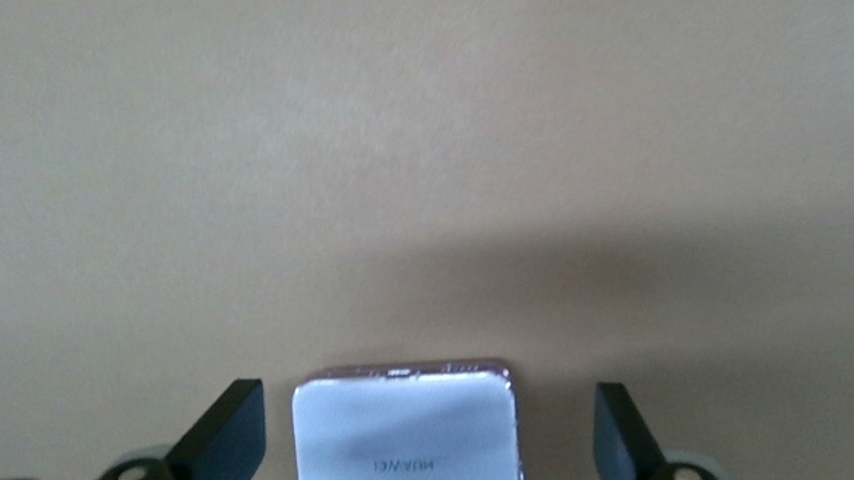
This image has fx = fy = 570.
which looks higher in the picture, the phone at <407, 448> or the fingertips The fingertips.
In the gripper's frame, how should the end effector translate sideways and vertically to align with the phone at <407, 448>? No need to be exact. Left: 1 cm, down: 3 cm.
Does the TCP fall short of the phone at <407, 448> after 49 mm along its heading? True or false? False.
